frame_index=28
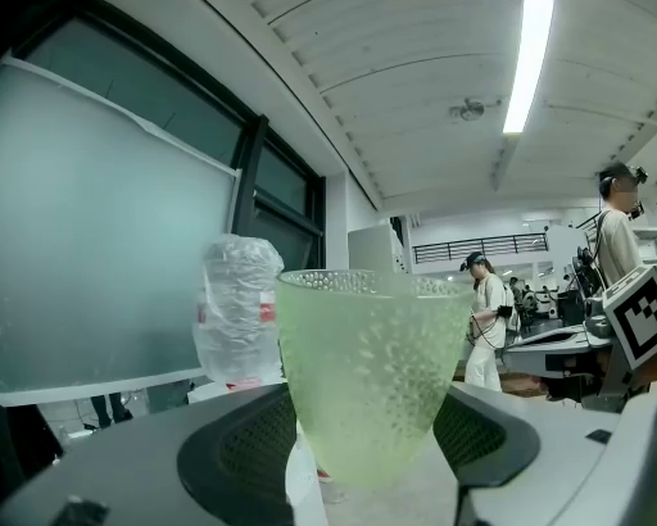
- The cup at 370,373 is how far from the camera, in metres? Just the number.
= 0.05
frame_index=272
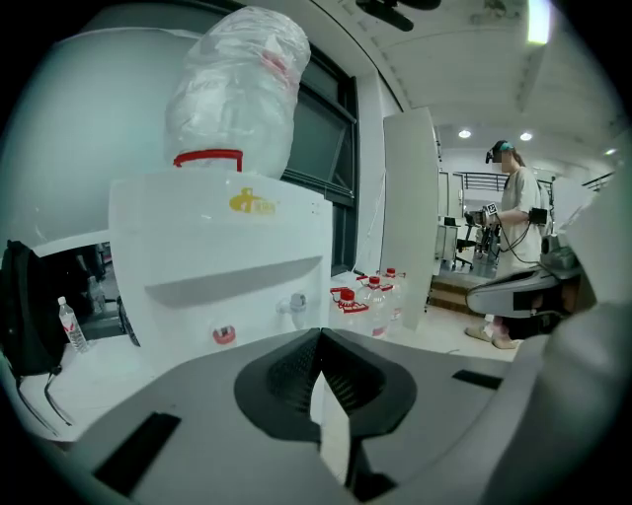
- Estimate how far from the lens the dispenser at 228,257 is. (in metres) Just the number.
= 0.14
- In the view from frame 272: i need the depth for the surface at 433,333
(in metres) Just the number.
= 0.98
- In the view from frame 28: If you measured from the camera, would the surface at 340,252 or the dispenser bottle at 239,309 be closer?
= dispenser bottle at 239,309
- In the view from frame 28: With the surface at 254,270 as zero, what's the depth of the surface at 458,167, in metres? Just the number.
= 1.59
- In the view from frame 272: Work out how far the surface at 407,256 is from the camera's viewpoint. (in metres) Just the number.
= 1.07
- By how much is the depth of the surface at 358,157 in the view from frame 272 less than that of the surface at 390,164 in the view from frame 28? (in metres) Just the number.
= 1.14
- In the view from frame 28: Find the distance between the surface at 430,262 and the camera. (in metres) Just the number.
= 6.46
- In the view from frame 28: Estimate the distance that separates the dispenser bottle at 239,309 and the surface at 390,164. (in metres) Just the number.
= 2.56
